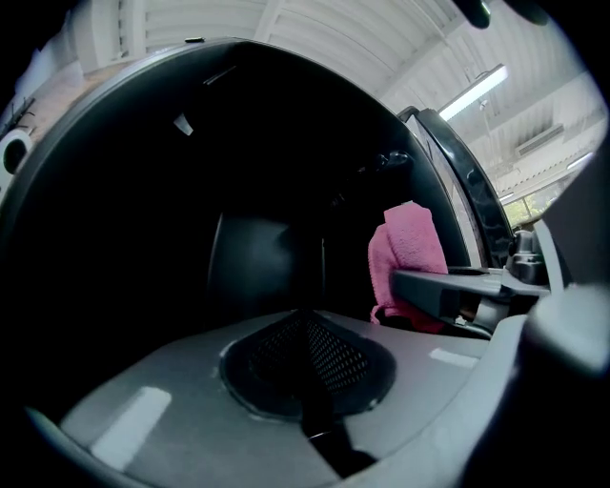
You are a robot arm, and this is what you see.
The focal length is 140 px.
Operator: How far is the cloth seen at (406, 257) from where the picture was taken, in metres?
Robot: Close to 0.118 metres.
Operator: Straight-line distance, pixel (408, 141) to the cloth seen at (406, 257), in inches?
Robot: Approximately 9.3 inches.
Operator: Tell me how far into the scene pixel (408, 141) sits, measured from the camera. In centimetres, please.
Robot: Roughly 19.9 centimetres from the viewpoint.
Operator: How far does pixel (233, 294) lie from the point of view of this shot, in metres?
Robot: Roughly 0.281 metres.
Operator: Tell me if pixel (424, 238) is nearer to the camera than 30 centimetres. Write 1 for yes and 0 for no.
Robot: 1
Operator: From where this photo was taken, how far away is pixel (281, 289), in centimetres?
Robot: Approximately 33.1 centimetres.
